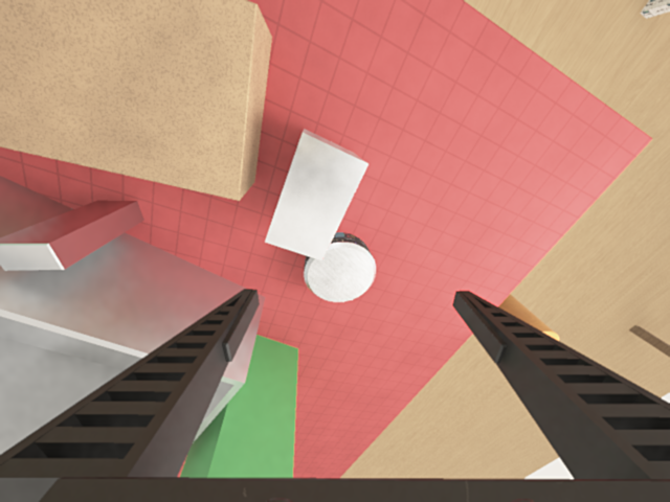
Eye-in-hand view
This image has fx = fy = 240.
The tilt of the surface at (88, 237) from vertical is 0°.
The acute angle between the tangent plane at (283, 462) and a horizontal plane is 90°.
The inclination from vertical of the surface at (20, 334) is 90°.
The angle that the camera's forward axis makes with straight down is 30°.
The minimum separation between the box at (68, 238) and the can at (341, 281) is 17.7cm.
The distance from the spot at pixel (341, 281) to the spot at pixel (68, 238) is 23.4cm.
